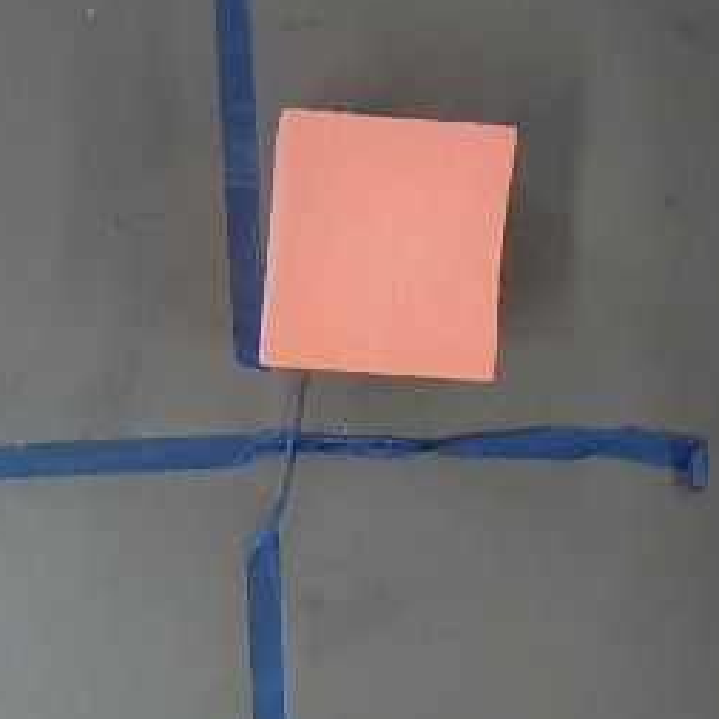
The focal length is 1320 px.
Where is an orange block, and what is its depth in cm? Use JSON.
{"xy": [387, 206], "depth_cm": 32.4}
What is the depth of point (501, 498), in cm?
39.8
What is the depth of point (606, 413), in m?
0.395
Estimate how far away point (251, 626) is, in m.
0.401
